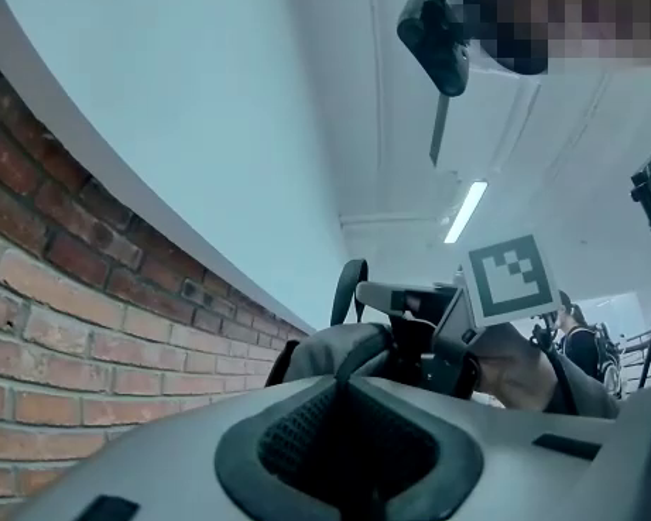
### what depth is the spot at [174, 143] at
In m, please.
0.303 meters.

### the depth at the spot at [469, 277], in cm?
I'd estimate 13.7 centimeters.

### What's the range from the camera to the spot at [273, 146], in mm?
Roughly 705 millimeters from the viewpoint.

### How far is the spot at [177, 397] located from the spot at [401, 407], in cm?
approx 57.7 centimeters

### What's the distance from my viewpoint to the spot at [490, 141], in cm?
138.0 centimeters or so.

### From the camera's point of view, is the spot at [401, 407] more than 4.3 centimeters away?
yep

